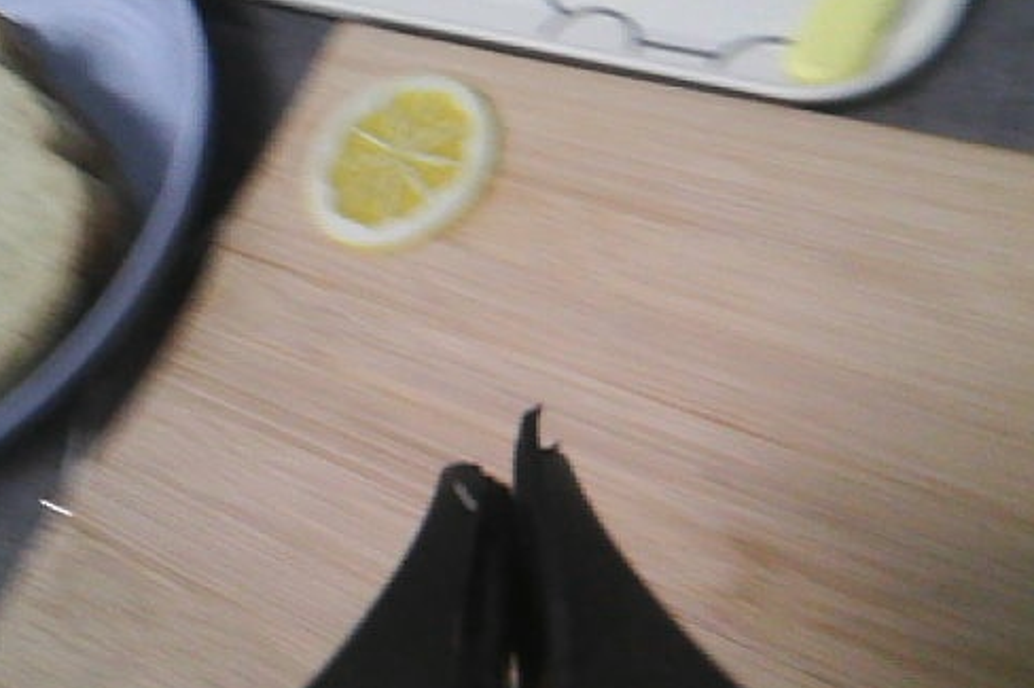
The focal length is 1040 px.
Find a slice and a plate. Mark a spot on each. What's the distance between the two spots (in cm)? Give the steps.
Slice: pixel (403, 161), depth ~ 30.2 cm
Plate: pixel (111, 15), depth ~ 38.2 cm
Gap across the image ~ 12.8 cm
Depth gap = 38.2 - 30.2 = 8.0 cm
Distance = sqrt(gap across the image**2 + depth gap**2) = sqrt(12.8**2 + 8.0**2) = 15.1 cm
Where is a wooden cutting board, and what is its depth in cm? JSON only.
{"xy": [850, 365], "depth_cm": 24.4}
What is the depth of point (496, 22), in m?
0.328
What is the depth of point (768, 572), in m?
0.234
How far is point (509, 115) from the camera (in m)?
0.299
